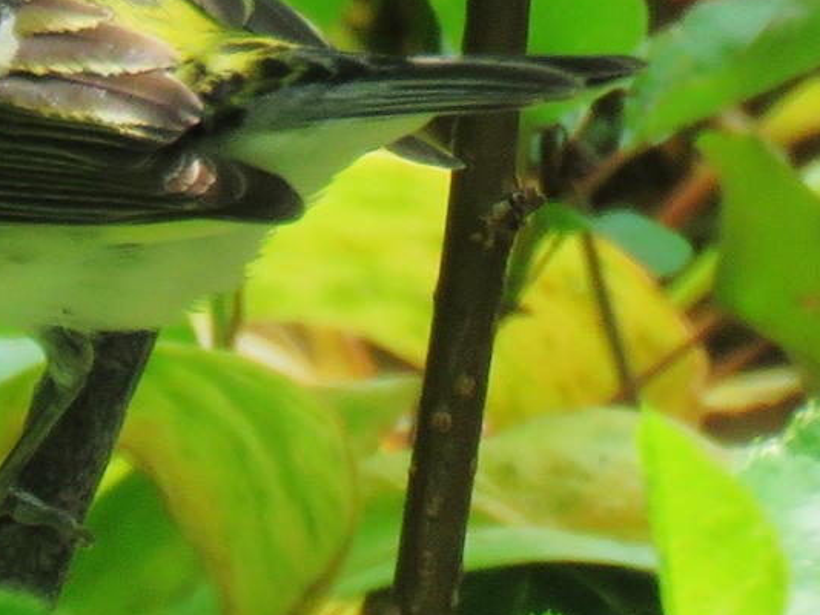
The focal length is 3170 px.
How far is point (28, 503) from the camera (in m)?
0.312
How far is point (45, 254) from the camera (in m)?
0.331
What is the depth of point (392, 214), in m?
0.379
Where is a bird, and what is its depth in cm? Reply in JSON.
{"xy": [0, 69], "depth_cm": 34.4}
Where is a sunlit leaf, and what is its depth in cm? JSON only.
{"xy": [541, 335], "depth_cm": 38.6}
